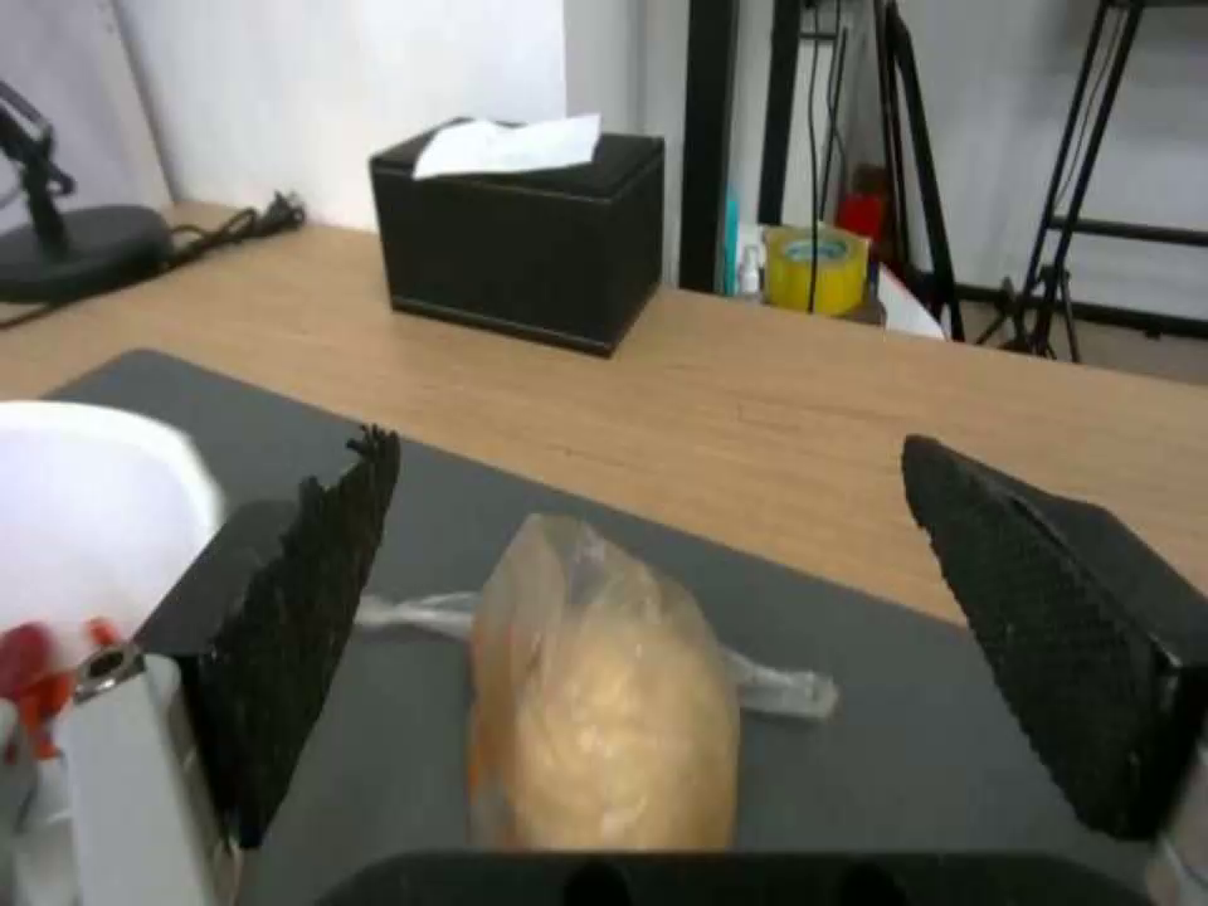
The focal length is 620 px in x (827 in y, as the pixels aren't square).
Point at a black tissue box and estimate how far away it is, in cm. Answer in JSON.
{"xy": [548, 256], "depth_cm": 41.4}
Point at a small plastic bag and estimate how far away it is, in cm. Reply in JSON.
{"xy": [605, 681], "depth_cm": 18.7}
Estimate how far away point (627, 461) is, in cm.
34.3
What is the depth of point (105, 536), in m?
0.202
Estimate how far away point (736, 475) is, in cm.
33.5
